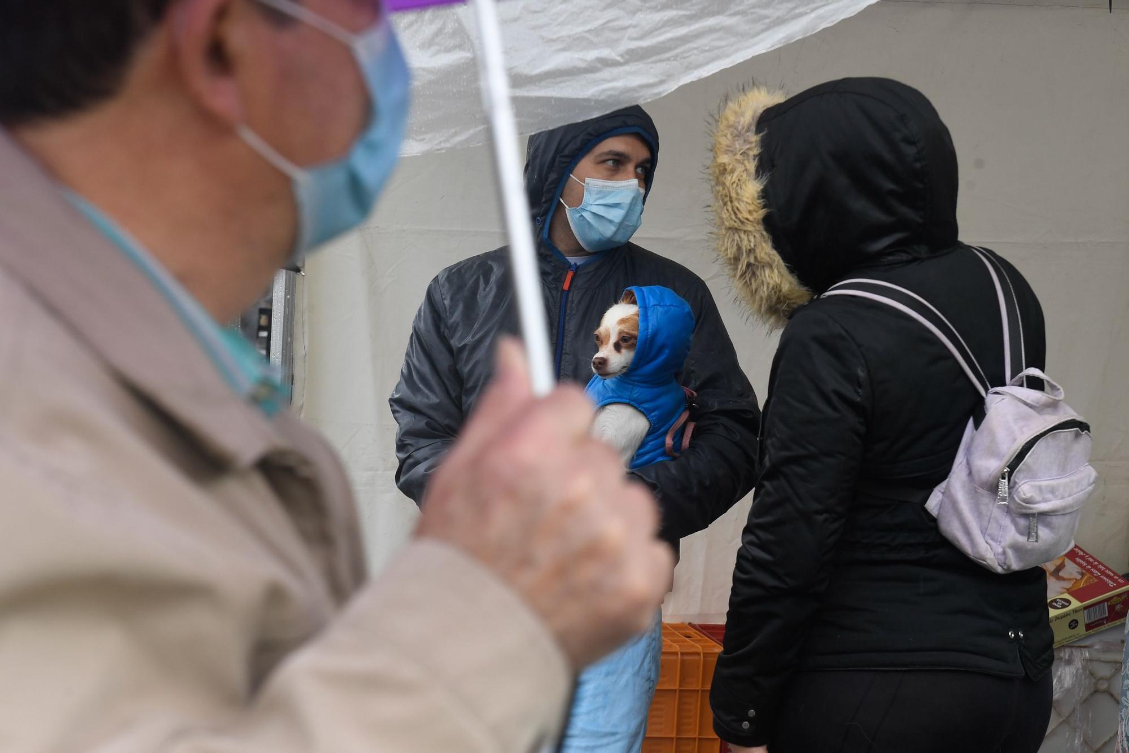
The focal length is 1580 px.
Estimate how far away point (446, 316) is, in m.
2.689
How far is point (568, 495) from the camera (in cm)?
128.9
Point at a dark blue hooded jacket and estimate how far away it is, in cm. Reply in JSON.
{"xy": [571, 324], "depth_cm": 268.9}
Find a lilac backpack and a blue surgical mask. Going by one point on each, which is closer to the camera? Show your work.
Lilac backpack: pixel (1005, 449), depth: about 210.0 cm
Blue surgical mask: pixel (605, 213), depth: about 269.2 cm
Depths: 210.0 < 269.2
Answer: lilac backpack
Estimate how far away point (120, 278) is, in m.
1.316
